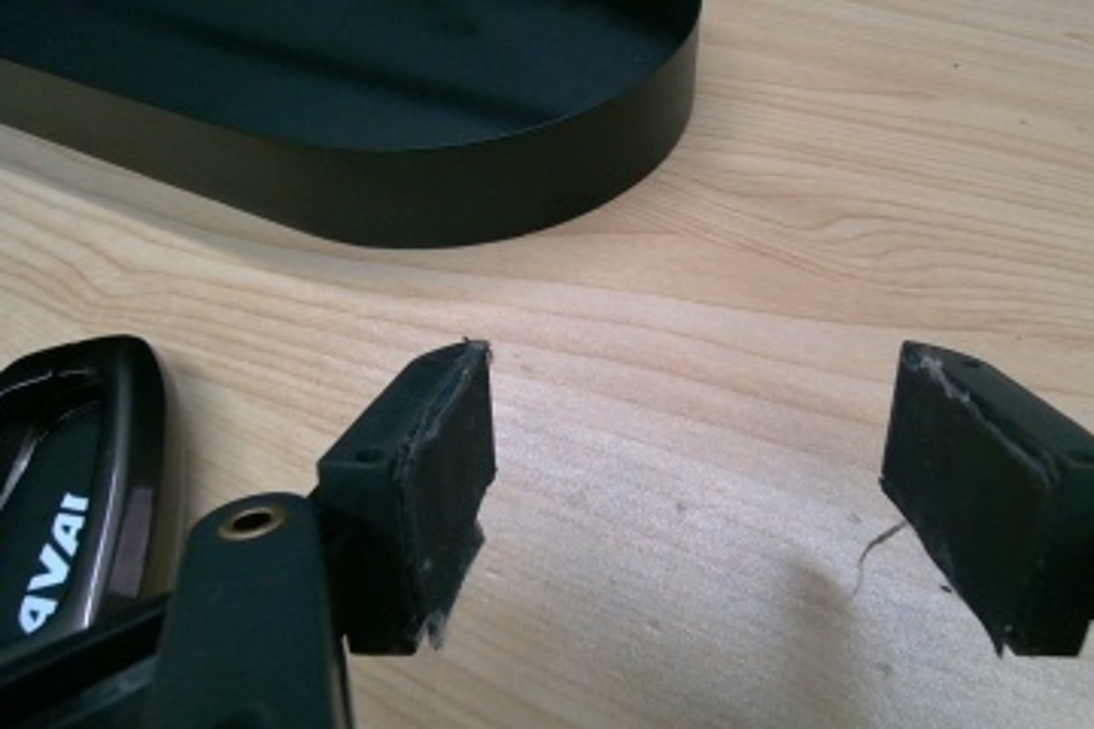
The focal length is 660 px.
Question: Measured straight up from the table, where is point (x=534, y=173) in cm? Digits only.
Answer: 1.9

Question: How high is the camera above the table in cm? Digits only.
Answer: 12.0

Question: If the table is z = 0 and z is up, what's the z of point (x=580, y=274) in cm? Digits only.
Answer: 0.0

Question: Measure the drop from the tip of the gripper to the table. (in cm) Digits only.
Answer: 2.6

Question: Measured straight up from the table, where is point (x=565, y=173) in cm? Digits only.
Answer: 1.6

